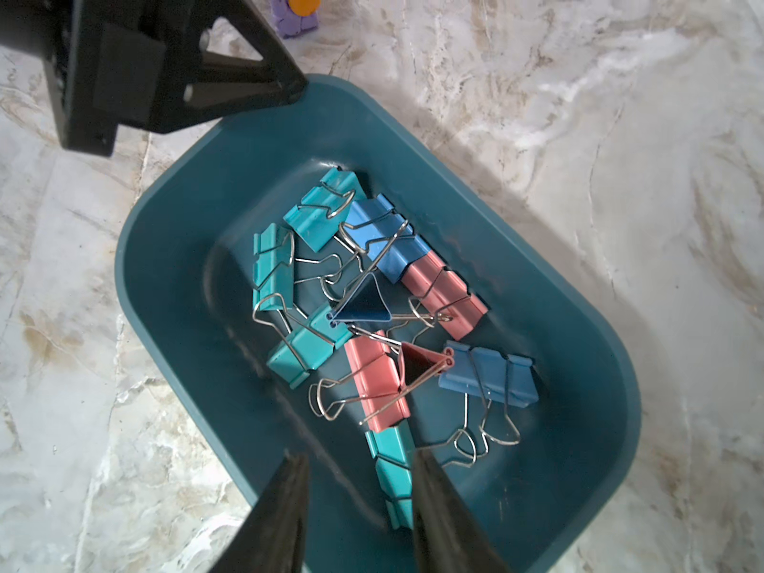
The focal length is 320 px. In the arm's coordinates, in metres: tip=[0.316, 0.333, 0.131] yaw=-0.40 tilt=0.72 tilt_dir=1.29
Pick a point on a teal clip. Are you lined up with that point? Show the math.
Teal clip: pixel (391, 466)
Going straight down, the gripper lands at: (379, 420)
Error right in the picture ≈ 0.007 m
Error up in the picture ≈ -0.024 m
Picture right, in the arm's axes = (cos(yaw), sin(yaw)) = (cos(-0.40), sin(-0.40)) = (0.921, -0.389)
Picture up, in the arm's axes = (-sin(yaw), cos(yaw)) = (0.389, 0.921)
Move = error right × picture right + error up × picture up = 0.007 × (0.921, -0.389) + (-0.024) × (0.389, 0.921) = (-0.003, -0.025) m
New position = tip + move = (0.316, 0.333) + (-0.003, -0.025) = (0.313, 0.308) m
Distance to move = √((-0.003)² + (-0.025)²) = 0.025 m
Lined up (within 0.02 m)? 0.025 ≥ 0.02, so no
